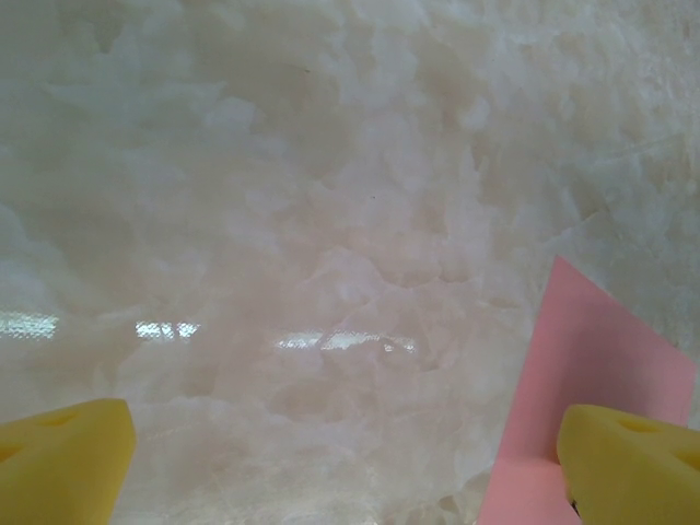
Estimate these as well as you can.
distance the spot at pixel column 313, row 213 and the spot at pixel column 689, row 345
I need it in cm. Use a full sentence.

The straight-line distance between the spot at pixel column 313, row 213 and the spot at pixel column 689, row 345 is 33.4 cm.

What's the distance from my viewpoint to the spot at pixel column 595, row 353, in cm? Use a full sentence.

The picture puts the spot at pixel column 595, row 353 at a depth of 27.6 cm.

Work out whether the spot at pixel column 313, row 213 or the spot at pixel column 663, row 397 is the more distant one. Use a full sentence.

Of the spot at pixel column 313, row 213 and the spot at pixel column 663, row 397, the one sitting further away is the spot at pixel column 663, row 397.

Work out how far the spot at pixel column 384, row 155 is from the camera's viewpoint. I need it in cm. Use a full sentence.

The depth of the spot at pixel column 384, row 155 is 20.4 cm.

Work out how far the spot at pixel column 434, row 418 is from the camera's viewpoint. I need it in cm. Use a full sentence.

The spot at pixel column 434, row 418 is at a depth of 21.2 cm.

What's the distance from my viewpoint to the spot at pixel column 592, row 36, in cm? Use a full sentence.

The spot at pixel column 592, row 36 lies at roughly 28.8 cm from the camera.

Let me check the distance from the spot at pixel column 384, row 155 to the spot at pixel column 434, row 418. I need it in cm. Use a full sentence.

The vector from the spot at pixel column 384, row 155 to the spot at pixel column 434, row 418 has a length of 13.0 cm.

